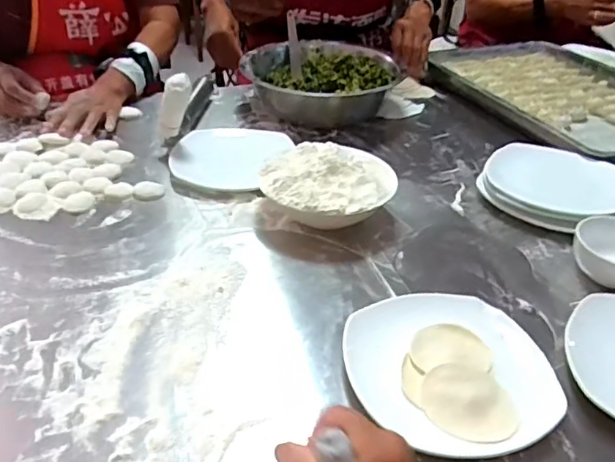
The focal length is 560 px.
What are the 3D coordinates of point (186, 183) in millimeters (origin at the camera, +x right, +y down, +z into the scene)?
(-167, -65, 770)

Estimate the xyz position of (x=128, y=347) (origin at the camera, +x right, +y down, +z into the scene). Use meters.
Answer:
(-0.167, 0.109, 0.524)

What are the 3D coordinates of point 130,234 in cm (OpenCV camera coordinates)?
(-21.3, 0.4, 67.6)

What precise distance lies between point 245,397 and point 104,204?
1.189 feet

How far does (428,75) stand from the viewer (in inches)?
43.26

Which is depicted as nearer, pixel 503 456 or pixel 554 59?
pixel 503 456

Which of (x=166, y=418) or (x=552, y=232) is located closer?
(x=166, y=418)

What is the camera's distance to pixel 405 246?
2.214 feet

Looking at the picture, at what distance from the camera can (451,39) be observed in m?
1.60

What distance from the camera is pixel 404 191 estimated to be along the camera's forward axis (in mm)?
776

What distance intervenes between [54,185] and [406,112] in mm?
595

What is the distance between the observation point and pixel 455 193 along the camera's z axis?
0.78m

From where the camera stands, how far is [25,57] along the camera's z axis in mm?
1016

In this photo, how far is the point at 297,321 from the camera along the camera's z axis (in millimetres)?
560

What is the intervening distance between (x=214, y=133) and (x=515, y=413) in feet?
1.89

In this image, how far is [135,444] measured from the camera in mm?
444

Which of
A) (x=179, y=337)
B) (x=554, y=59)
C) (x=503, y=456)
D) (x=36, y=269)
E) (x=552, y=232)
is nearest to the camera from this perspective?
(x=503, y=456)

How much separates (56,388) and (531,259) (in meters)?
0.53

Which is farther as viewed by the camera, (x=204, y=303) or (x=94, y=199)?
(x=94, y=199)

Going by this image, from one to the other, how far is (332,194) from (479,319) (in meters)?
0.22

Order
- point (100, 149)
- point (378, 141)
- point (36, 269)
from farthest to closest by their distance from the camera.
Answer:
point (378, 141), point (100, 149), point (36, 269)

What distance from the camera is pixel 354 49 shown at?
100.5cm

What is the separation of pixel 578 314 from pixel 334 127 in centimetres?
50.6
